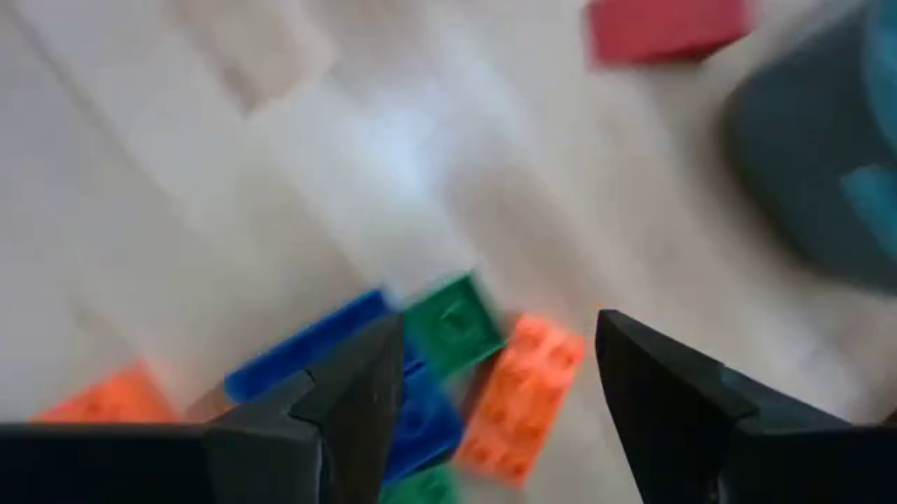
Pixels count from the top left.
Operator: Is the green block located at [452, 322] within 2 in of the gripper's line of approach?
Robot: Yep
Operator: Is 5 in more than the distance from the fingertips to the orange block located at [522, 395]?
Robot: Yep
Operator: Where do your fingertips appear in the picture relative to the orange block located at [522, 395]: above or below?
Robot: Above
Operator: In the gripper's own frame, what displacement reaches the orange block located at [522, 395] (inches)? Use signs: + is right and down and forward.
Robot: (0.6, 2.2, 2.0)
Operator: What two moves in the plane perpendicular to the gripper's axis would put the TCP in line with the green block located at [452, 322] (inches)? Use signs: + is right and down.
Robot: (-0.4, 1.2)
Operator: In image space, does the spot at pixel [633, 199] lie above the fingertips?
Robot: Yep
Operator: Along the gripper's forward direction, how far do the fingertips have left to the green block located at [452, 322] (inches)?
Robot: 2.3
